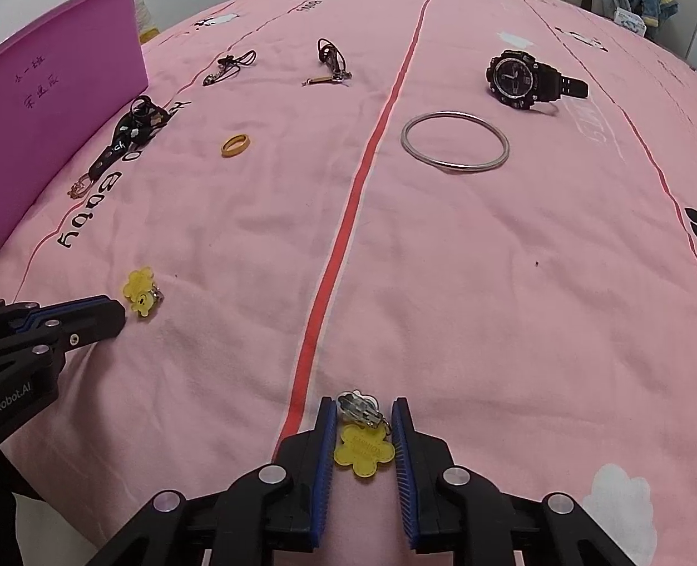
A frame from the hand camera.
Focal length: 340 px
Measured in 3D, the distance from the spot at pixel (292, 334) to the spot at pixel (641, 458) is 6.5 inches.
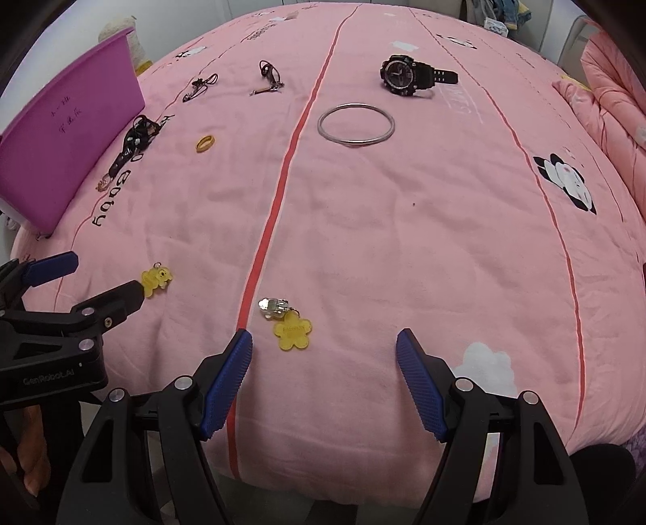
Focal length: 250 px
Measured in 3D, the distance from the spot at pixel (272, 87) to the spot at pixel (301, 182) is 7.5 inches.
